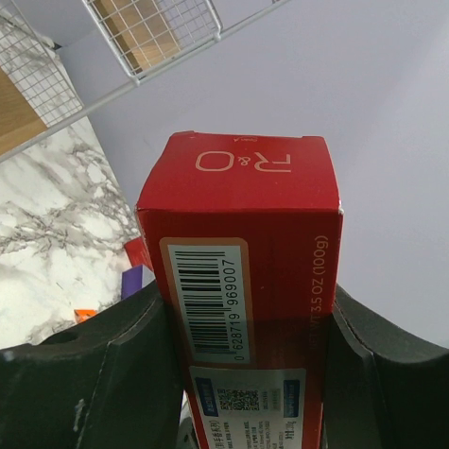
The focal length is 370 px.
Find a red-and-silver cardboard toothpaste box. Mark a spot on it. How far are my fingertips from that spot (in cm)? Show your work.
Where the fingertips would meet: pixel (257, 278), depth ~ 14.9 cm
Red-and-silver cardboard toothpaste box: pixel (240, 215), depth ~ 8.0 cm
Ahead = object depth - fingertip depth = 8.0 - 14.9 = -6.9 cm
Right of the fingertips ~ -0.1 cm
Down from the fingertips ~ -2.2 cm
Total distance = sqrt(ahead**2 + right**2 + down**2) = sqrt((-6.9)**2 + (-0.1)**2 + (-2.2)**2) = 7.2 cm
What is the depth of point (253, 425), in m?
0.12
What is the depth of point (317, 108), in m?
0.76
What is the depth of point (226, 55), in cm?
76.5
